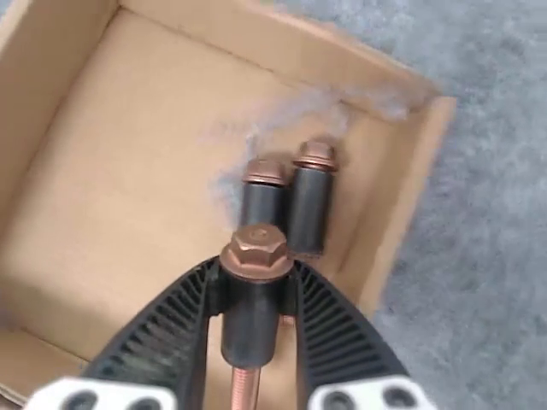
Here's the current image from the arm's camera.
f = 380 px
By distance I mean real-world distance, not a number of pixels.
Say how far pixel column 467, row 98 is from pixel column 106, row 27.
17.0 centimetres or so.
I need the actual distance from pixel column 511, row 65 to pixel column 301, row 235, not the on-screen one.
Estimated: 12.9 centimetres.
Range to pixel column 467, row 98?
17.9 centimetres, roughly.
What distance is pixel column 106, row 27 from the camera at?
Roughly 17.8 centimetres.
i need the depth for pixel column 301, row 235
Roughly 15.8 centimetres from the viewpoint.
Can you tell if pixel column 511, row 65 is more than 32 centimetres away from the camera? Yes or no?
no
